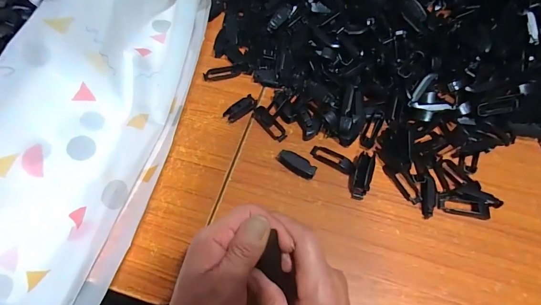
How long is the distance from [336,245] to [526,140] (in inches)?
11.85

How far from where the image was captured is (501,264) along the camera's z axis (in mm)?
342

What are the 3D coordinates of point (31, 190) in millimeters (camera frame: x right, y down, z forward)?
(-267, 43, 354)

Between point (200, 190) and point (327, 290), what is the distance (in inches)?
8.11

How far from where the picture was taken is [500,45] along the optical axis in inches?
17.44

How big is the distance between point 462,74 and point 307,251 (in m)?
0.355

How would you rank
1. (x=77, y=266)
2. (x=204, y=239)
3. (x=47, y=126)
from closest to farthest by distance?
(x=204, y=239) < (x=77, y=266) < (x=47, y=126)

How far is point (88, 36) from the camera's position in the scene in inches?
16.12

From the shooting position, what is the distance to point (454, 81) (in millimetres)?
435

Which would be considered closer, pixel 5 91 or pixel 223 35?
pixel 5 91

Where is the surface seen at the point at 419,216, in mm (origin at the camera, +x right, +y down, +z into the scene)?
(172, 74, 367)

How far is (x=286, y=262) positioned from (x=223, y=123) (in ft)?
0.763

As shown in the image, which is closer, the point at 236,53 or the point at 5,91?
the point at 5,91

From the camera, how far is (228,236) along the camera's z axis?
24.0 cm

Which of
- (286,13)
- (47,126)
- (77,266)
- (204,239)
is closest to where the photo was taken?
(204,239)

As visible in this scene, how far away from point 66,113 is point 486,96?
54.0 cm

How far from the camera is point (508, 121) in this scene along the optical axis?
16.10 inches

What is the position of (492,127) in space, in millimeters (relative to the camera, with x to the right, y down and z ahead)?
(289, -32, 413)

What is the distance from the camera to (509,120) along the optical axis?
1.342 ft

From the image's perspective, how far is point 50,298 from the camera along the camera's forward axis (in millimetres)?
297

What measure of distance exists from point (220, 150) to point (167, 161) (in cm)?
6.7

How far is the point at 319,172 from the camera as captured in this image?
1.285ft

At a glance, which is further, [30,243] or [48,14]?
[48,14]
